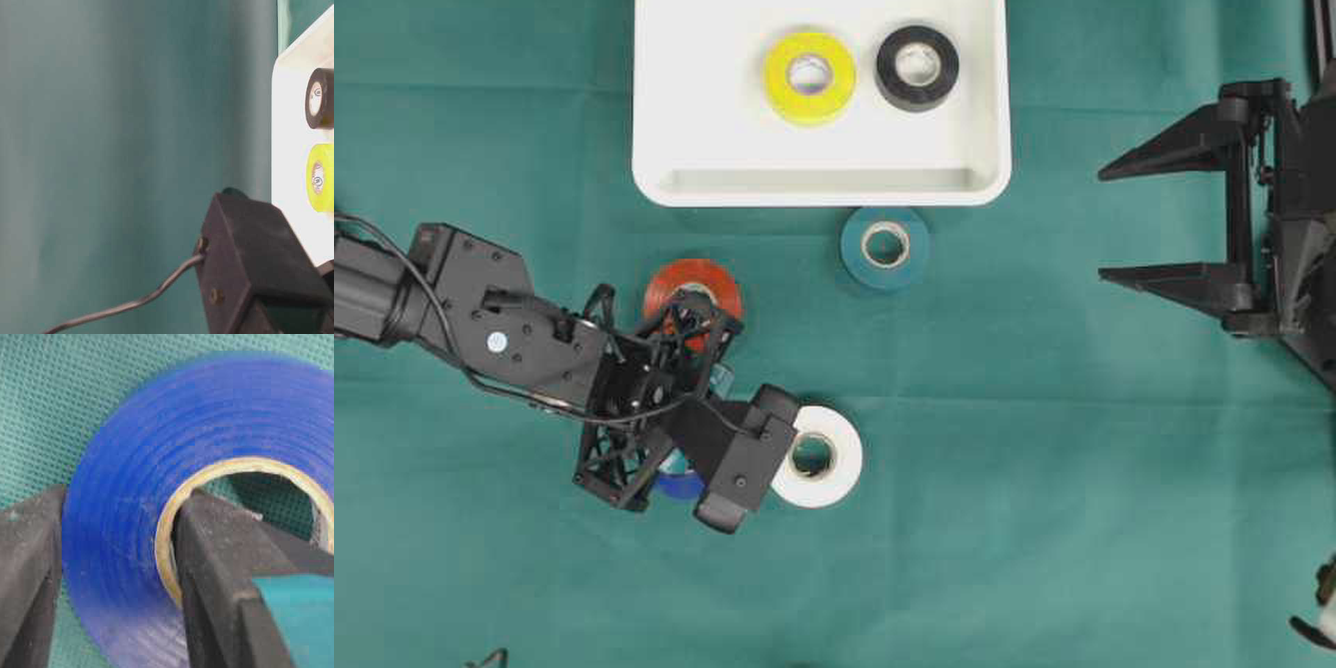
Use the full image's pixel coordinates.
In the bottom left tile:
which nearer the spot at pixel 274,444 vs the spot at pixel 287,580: the spot at pixel 287,580
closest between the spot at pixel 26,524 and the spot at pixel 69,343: the spot at pixel 26,524
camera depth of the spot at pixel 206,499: 0.144 metres
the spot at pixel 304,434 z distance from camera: 0.144 metres
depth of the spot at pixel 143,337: 0.157 metres
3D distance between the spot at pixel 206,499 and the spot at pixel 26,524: 0.035 metres
